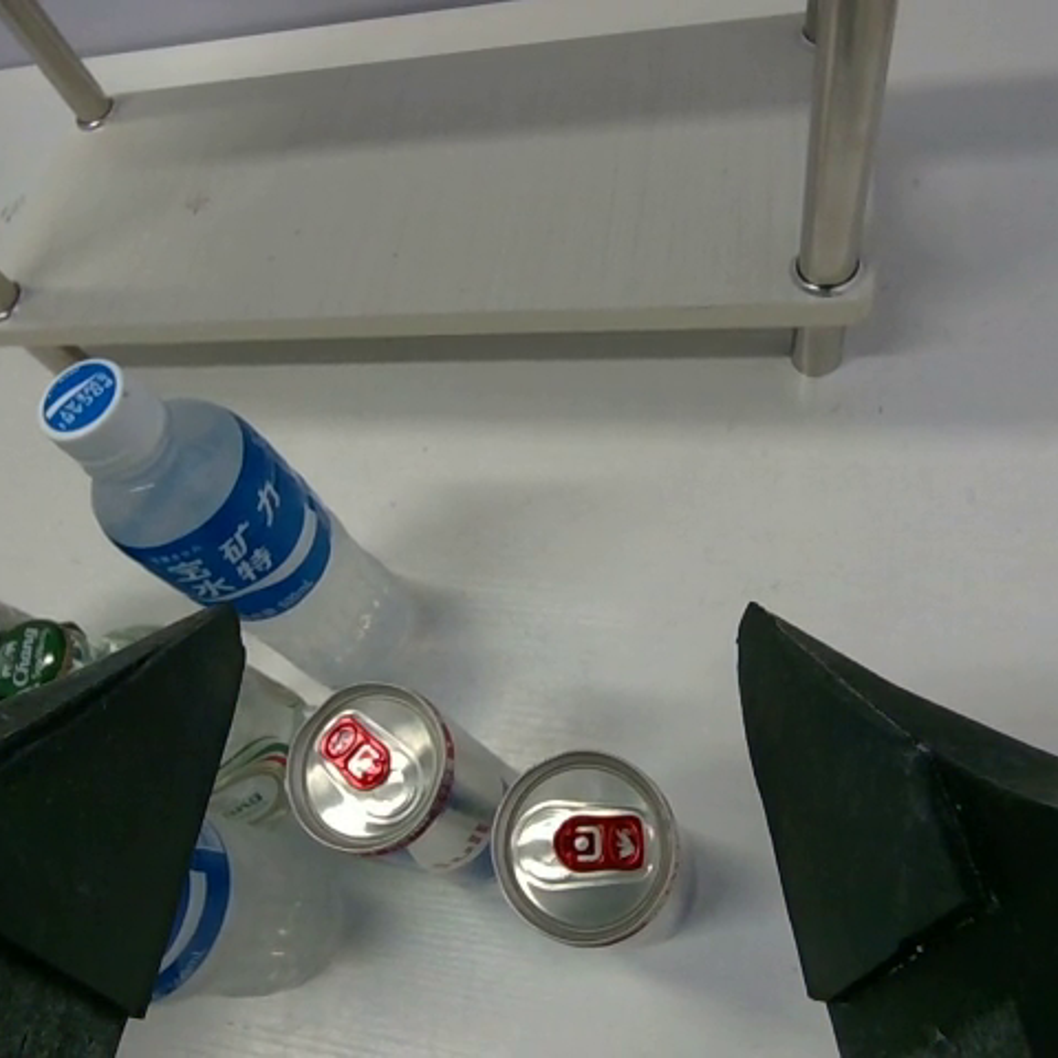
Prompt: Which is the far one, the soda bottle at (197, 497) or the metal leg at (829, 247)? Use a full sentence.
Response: As for the soda bottle at (197, 497) and the metal leg at (829, 247), the farther away is the metal leg.

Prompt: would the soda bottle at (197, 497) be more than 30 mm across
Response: yes

